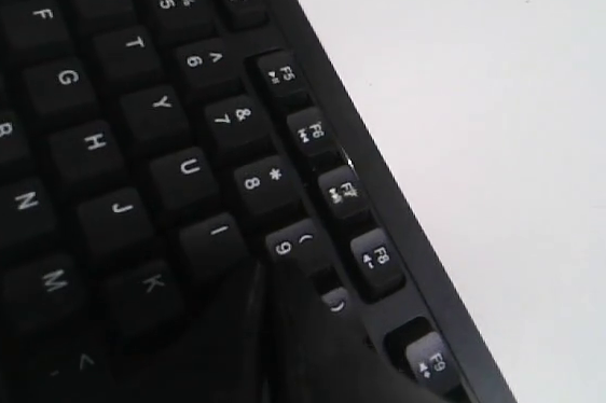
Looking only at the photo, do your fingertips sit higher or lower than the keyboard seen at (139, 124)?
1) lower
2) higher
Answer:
1
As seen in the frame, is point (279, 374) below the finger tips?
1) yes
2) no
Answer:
1
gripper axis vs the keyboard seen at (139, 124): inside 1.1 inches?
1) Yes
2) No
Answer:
2
